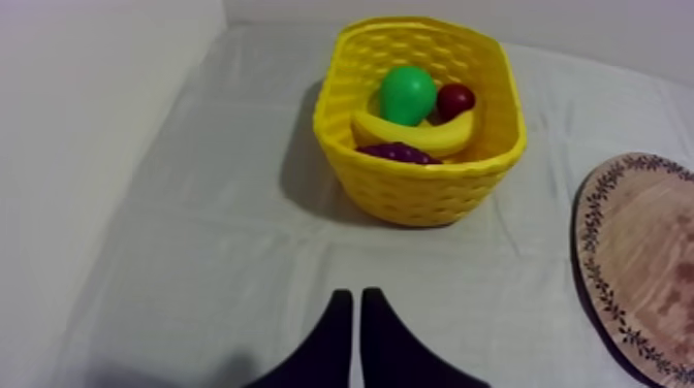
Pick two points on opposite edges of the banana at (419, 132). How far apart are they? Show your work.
True size ≈ 13.2 cm
Edges: (357, 134), (474, 132)
Size in pixels = √((474 − 357)² + (134 − 132)²) = 117 px
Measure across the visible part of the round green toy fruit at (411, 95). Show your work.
True size ≈ 6.5 cm
Edges: (380, 95), (436, 95)
Size in pixels = 436 − 380 = 56 px
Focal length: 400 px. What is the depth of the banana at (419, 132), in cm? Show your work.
Depth = focal length × true size ÷ size in pixels = 400 × 13.2 ÷ 117 = 45.1 cm
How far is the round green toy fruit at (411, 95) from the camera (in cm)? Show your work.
Depth = focal length × true size ÷ size in pixels = 400 × 6.5 ÷ 56 = 46.4 cm
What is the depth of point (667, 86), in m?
0.523
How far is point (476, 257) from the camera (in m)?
0.372
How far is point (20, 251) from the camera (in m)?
0.279
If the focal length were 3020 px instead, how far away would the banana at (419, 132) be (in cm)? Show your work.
Depth = focal length × true size ÷ size in pixels = 3020 × 13.2 ÷ 117 = 340.7 cm
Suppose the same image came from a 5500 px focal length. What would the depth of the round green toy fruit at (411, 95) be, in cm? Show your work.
Depth = focal length × true size ÷ size in pixels = 5500 × 6.5 ÷ 56 = 638.4 cm
